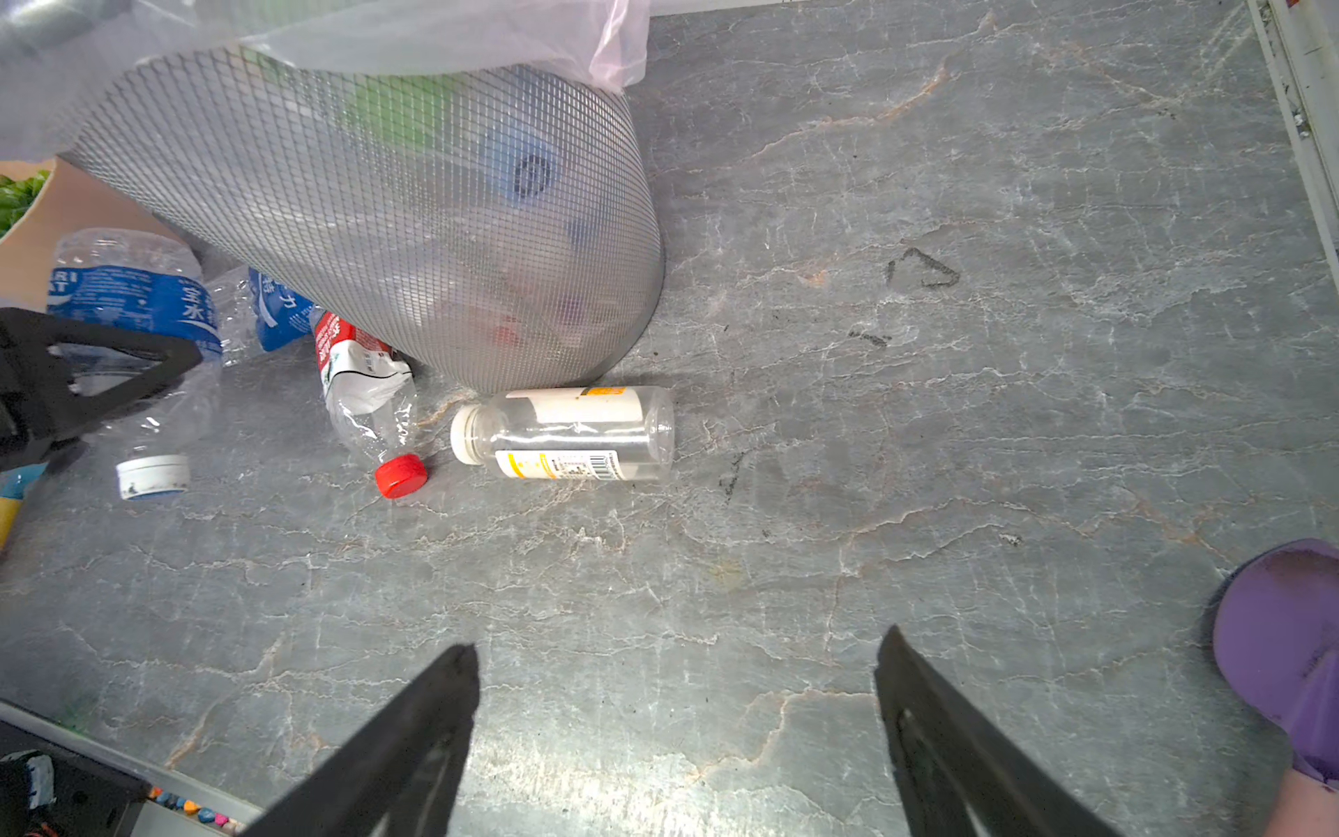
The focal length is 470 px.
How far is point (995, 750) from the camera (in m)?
0.065
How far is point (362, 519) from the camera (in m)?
0.370
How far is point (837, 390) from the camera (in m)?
0.326
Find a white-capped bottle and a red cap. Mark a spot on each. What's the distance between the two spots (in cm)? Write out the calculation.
White-capped bottle: at (602, 431), depth ≈ 29.1 cm
Red cap: at (402, 475), depth ≈ 34.3 cm
Gap across the image ≈ 15.9 cm
Depth gap = 34.3 - 29.1 = 5.2 cm
Straight-line distance = √(gap across the image² + depth gap²) = √(15.9² + 5.2²) = 16.7 cm
